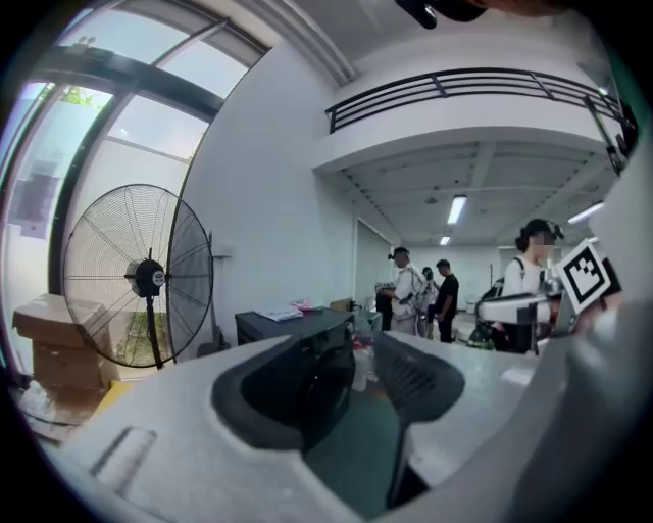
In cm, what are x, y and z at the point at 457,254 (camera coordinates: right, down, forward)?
(452.8, -8.2, 460.8)

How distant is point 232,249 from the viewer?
1.020 meters

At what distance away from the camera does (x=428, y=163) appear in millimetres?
1648

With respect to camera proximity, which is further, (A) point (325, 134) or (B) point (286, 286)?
(A) point (325, 134)

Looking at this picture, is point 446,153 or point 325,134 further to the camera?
point 325,134

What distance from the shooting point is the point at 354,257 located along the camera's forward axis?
2556mm

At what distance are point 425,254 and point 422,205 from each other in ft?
9.906

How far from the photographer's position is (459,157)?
136.0 cm

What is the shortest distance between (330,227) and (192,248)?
1.570 metres

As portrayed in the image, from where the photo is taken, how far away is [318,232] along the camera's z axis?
1.840 meters

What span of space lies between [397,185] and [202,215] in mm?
2607

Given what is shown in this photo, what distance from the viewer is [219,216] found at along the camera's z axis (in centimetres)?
93.5

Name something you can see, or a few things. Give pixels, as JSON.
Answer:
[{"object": "dark washing machine", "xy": [296, 333]}]

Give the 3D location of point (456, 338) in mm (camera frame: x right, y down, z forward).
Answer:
(2662, 1733, 2502)

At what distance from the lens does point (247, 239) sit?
1121 millimetres

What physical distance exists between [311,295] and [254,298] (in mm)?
710

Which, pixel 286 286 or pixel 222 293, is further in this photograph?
pixel 286 286

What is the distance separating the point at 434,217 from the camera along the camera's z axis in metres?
3.208
